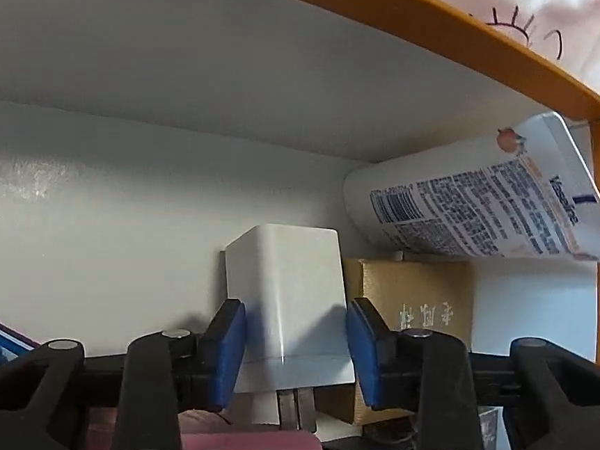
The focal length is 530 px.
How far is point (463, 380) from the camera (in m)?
0.084
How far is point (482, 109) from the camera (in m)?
0.160
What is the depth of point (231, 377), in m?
0.115
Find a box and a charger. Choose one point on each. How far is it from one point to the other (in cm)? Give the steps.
Box: at (435, 286), depth: about 19.2 cm
Charger: at (288, 302), depth: about 15.5 cm
Gap in the image plane: about 5.4 cm
Depth gap = 19.2 - 15.5 = 3.7 cm
Distance = sqrt(gap in the image plane^2 + depth gap^2) = sqrt(5.4^2 + 3.7^2) = 6.5 cm
